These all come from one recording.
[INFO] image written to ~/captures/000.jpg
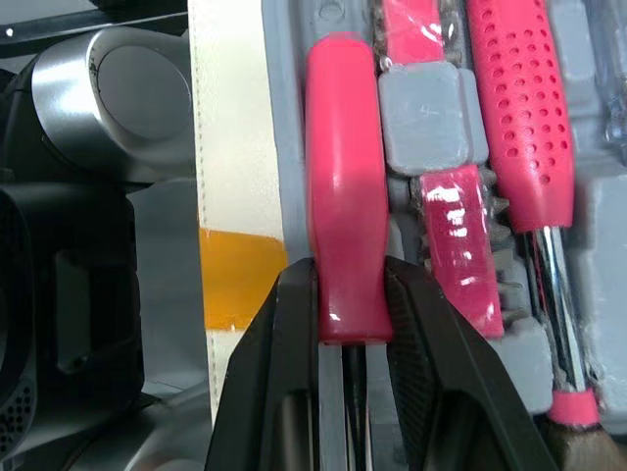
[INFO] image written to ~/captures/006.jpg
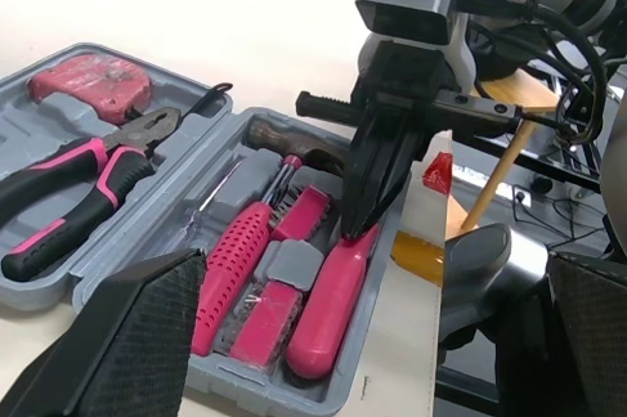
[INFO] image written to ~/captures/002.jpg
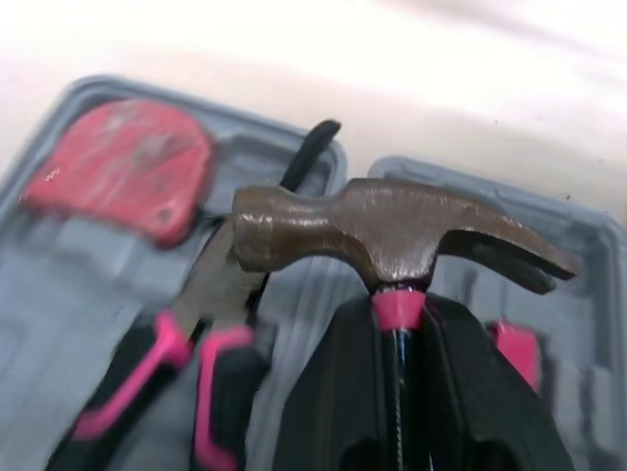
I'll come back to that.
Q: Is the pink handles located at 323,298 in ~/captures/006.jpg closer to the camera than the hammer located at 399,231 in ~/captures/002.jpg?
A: no
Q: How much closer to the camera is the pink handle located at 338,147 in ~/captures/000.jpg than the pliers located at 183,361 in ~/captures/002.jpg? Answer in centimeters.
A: 5.5 cm
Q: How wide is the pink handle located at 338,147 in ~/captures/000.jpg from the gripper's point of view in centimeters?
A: 2.0 cm
